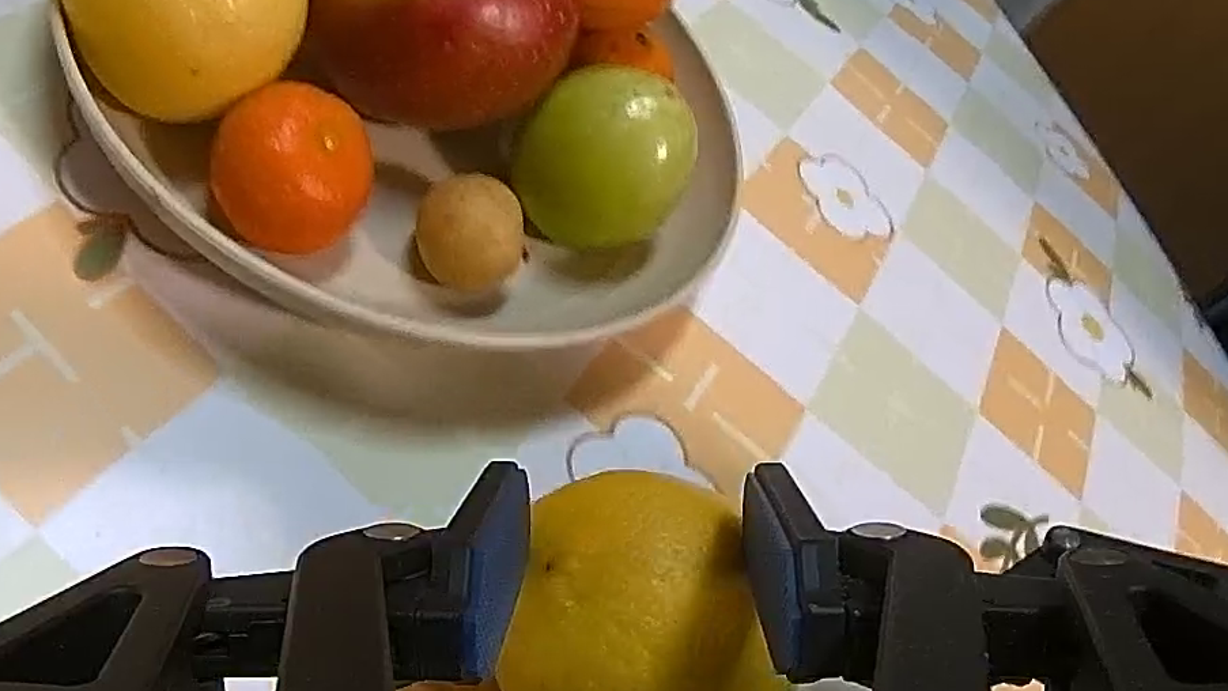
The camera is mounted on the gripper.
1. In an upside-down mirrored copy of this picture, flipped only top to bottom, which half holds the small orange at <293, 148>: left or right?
Left.
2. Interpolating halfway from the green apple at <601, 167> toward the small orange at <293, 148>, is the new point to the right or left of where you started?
Left.
